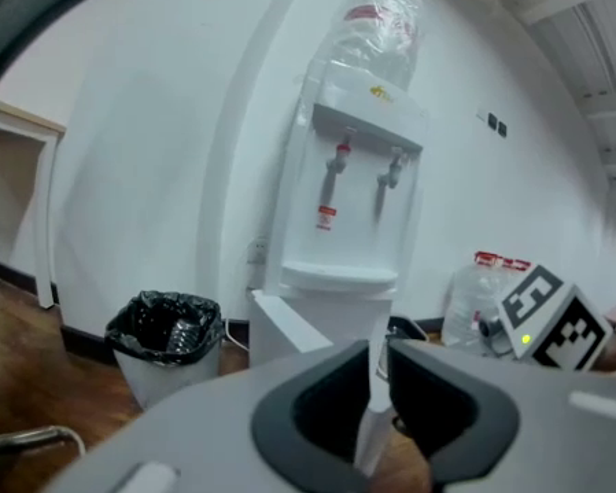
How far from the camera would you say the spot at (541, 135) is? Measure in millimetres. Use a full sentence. The estimated depth of the spot at (541, 135) from the camera is 902 mm.
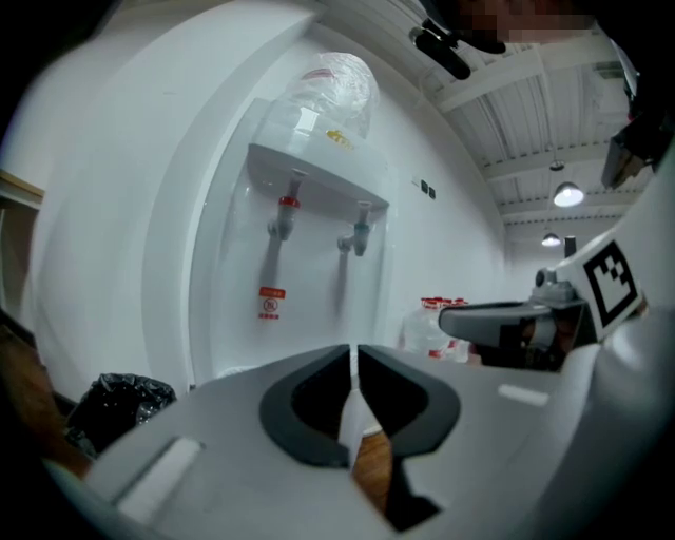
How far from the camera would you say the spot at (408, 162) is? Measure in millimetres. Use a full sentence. The estimated depth of the spot at (408, 162) from the camera is 1017 mm.
